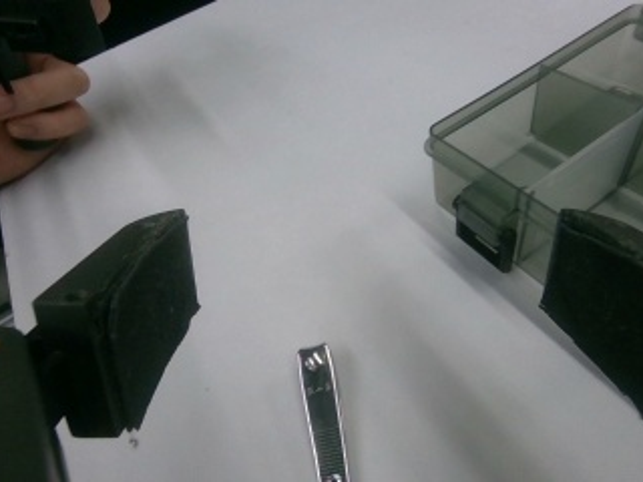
What's the depth to point column 33, row 63? Give it in centimetres. Round it. Return JSON. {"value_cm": 27}
Please tell me the depth of the small silver nail clipper at column 322, row 412 as seen from the camera. Give it in centimetres. Round it. Return JSON. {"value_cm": 15}
Of point column 230, row 402 and point column 599, row 280, which is a longer way from the camera? Return JSON. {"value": "point column 230, row 402"}
Depth check: which is nearer the camera, point column 386, row 103 or point column 420, row 314? Return JSON. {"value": "point column 420, row 314"}
what depth is point column 457, row 306 at
Give it in centimetres. Round it. Return JSON. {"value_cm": 17}
How far does point column 199, row 400 lie from the point of view of this shot? Give it in centimetres. Round it. Return JSON. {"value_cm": 17}
